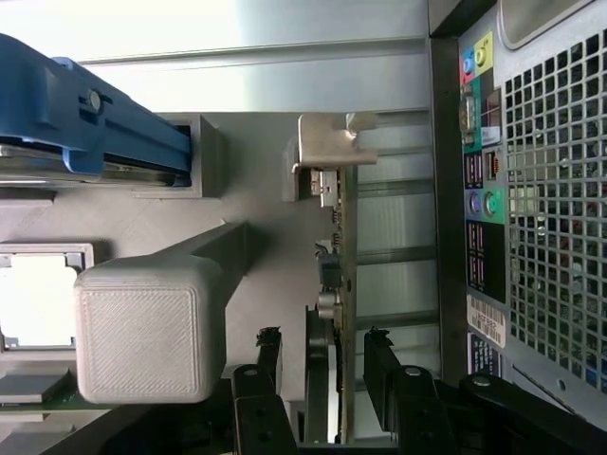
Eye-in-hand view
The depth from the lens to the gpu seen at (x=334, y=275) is 14.5 centimetres.
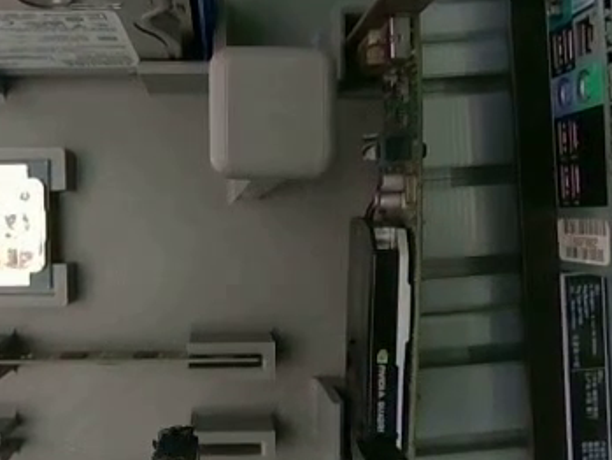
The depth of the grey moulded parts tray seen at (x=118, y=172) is 28.8 centimetres.
